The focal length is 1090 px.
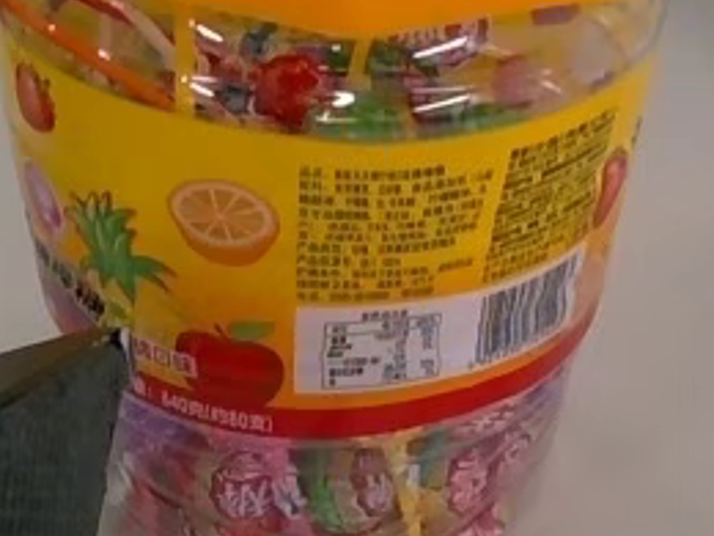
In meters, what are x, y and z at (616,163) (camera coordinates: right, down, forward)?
(0.045, -0.018, 0.186)

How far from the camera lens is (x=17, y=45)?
16.9cm

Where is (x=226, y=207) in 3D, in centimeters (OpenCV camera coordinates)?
(-1.9, -0.9, 16.2)

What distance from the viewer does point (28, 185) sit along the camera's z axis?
0.626 feet

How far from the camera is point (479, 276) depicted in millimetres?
173

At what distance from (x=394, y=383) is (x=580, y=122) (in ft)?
0.176

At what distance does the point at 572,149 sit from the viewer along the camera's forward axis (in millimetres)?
171

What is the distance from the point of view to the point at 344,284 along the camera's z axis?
0.168m

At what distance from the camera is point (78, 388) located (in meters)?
0.091

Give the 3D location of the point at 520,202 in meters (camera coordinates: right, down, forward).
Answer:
(0.026, -0.010, 0.169)

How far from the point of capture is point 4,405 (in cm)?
7.7

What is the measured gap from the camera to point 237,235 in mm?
164

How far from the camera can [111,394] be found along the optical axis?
100 mm
